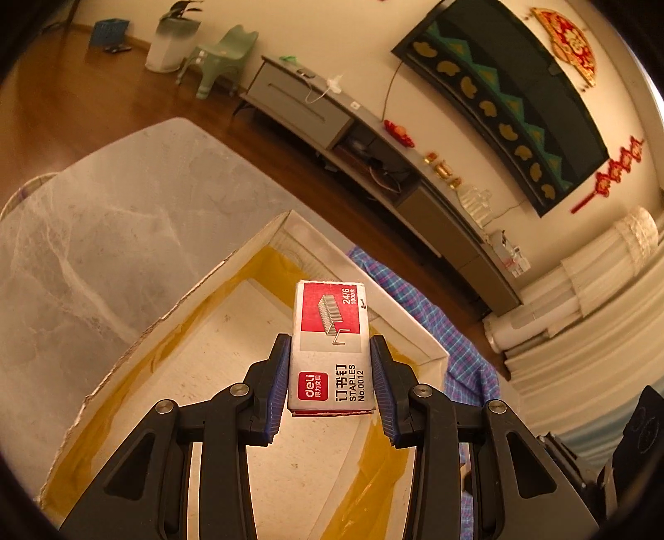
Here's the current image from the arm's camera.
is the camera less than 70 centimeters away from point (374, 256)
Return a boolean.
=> False
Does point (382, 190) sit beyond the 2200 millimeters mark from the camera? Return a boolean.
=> False
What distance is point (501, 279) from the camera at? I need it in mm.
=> 1360 millimeters.
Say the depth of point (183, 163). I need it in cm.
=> 29.1 centimeters.
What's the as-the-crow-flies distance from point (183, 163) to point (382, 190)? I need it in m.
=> 1.189 meters.
